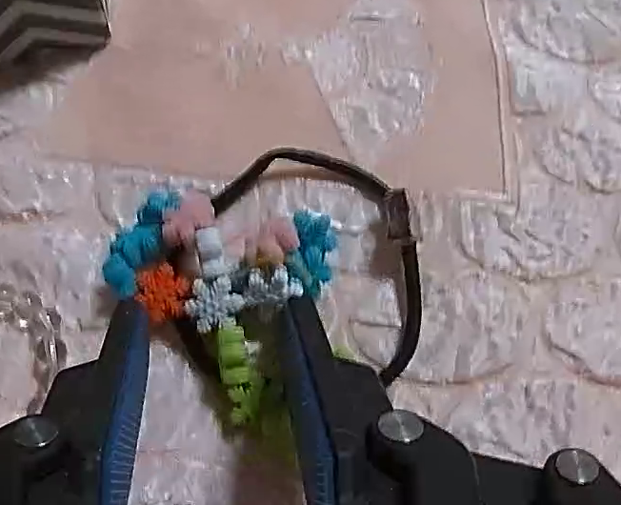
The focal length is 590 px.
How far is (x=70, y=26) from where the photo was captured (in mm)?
169

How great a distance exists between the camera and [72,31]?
0.17 m

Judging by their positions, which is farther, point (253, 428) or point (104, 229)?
point (104, 229)

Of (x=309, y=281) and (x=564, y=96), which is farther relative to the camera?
(x=564, y=96)

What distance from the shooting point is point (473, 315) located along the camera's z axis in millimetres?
139

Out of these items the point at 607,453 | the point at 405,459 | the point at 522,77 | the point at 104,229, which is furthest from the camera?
the point at 522,77

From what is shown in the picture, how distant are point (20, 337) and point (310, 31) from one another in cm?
12.9

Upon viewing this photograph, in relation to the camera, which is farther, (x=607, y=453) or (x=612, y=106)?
(x=612, y=106)

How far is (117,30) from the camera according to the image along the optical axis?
185 mm

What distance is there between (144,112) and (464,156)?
3.73 inches

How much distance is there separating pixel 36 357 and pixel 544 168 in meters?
0.14

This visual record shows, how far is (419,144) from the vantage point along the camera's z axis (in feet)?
0.53

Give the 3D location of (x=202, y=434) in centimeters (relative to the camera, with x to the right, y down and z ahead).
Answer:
(-2.3, 4.1, 12.6)

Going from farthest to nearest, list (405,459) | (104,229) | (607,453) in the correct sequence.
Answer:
(104,229)
(607,453)
(405,459)

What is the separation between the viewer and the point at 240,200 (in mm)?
154

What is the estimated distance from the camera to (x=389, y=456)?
8.0 cm

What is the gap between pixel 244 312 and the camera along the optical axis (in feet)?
0.43

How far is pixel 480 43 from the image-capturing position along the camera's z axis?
0.18 meters

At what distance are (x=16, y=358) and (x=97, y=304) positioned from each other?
0.03m

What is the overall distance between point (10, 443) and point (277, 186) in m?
0.10

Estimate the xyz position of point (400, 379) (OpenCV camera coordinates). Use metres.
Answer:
(0.021, 0.029, 0.132)

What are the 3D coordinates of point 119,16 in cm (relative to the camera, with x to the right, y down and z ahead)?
(-6.6, -8.3, 18.8)
